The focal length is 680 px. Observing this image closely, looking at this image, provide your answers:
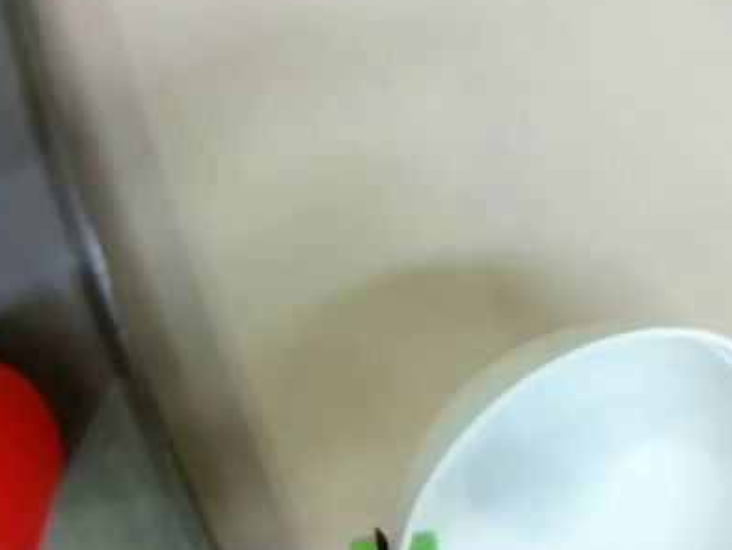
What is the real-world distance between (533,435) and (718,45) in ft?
0.55

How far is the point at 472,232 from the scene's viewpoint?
215mm

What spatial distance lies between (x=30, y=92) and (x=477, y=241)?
0.474 ft

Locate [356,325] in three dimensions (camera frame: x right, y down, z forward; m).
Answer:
(-0.003, 0.016, 0.212)

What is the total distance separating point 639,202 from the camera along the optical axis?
0.742ft

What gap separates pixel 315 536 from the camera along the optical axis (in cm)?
22.0

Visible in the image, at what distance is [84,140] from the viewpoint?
0.596ft

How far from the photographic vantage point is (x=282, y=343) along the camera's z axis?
208 millimetres

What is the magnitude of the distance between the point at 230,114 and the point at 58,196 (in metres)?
0.06

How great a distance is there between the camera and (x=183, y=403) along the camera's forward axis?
203mm

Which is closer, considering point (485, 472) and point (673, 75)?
point (485, 472)

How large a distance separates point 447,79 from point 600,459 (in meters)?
0.12

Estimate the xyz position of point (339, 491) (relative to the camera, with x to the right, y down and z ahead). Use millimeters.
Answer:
(-9, 72, 218)

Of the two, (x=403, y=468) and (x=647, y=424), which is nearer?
(x=647, y=424)

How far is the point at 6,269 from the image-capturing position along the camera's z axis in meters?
0.18

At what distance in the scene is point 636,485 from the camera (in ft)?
0.54

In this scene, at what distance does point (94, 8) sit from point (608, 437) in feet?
0.61

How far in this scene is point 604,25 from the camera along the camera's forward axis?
21.1 cm

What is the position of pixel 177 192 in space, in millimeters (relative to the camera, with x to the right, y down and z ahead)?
(-56, -25, 195)

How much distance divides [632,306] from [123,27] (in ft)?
0.63
